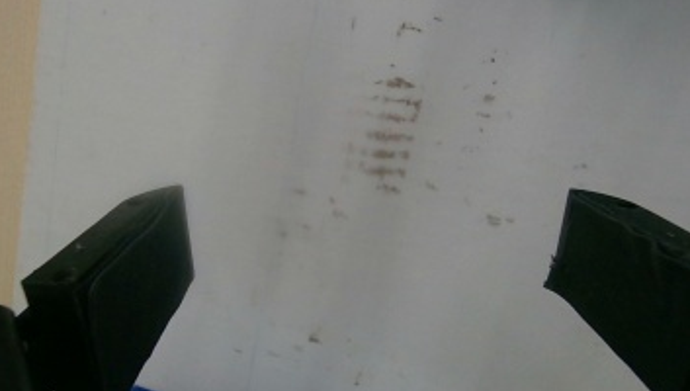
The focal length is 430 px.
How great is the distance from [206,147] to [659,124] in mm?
280

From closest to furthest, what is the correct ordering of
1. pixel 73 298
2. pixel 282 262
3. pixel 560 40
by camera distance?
pixel 73 298
pixel 560 40
pixel 282 262

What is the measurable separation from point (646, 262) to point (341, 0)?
0.242 m

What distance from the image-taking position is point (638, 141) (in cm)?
25.1

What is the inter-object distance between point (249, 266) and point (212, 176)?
68 millimetres

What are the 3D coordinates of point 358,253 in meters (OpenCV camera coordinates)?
(0.009, 0.038, 0.283)

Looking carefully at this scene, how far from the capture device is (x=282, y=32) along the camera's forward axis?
0.274 m

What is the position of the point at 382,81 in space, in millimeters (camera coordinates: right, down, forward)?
(23, -72, 268)

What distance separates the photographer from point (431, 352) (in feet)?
0.930

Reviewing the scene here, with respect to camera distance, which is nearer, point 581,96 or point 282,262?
point 581,96

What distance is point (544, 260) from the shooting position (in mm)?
266

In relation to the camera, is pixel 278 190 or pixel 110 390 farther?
pixel 278 190

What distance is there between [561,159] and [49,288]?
0.265 metres

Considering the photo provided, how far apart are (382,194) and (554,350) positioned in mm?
146

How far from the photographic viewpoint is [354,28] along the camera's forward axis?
0.875 feet

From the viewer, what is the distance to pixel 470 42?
0.845 ft

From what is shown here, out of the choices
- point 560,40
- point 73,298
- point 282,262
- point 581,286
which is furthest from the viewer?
point 282,262

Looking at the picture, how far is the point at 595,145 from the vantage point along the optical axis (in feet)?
0.834

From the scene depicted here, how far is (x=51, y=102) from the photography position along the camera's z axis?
1.001ft

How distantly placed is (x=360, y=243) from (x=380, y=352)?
7.6cm

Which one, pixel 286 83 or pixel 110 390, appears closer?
pixel 110 390

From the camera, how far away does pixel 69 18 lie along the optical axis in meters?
0.295

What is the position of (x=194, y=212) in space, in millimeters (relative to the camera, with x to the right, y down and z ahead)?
(-107, 12, 297)
